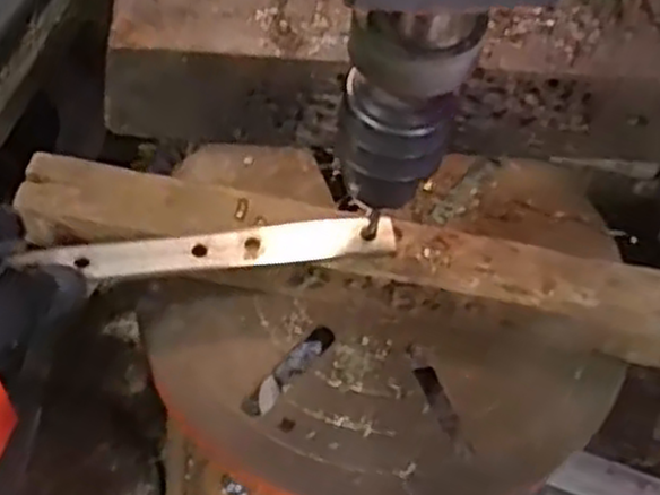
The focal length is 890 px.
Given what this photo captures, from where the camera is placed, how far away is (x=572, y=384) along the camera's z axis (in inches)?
21.38

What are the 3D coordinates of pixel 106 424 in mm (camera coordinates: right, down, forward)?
(-297, 235, 1129)

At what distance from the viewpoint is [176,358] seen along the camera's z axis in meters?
0.53

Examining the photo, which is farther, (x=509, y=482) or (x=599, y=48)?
(x=599, y=48)

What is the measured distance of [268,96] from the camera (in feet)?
1.96

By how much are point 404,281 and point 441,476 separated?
115 mm

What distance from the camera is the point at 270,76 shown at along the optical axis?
0.58m

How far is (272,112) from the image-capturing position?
60.9 centimetres

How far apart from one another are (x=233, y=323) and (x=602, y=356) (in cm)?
22.7

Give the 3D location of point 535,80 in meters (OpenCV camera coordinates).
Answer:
(0.127, -0.103, 0.595)

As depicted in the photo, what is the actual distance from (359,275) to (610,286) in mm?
146

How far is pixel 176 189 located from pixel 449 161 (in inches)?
7.98

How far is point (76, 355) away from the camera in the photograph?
117.5 cm

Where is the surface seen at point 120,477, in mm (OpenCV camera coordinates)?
(-271, 297, 1094)

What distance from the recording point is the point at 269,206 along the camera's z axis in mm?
554

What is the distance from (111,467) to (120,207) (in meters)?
0.65

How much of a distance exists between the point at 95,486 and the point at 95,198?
2.136 ft

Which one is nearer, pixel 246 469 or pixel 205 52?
pixel 246 469

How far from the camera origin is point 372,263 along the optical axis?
538mm

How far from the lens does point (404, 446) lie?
513 mm
